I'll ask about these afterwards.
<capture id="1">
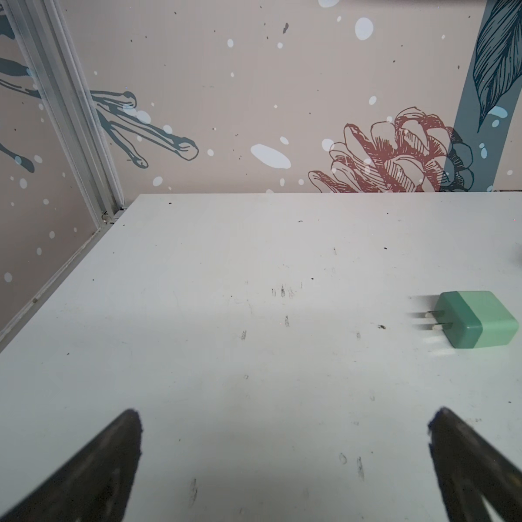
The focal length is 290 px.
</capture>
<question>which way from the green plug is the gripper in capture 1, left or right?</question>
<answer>left</answer>
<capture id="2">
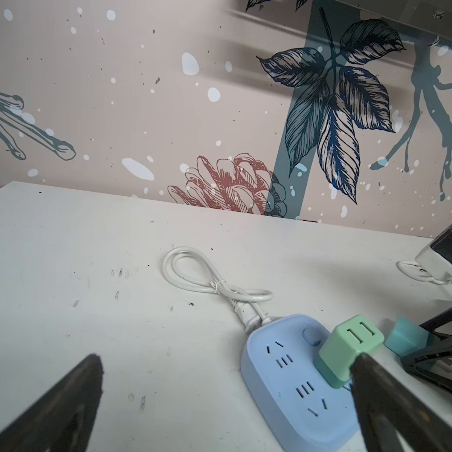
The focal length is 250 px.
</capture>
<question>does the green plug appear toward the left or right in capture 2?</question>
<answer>right</answer>
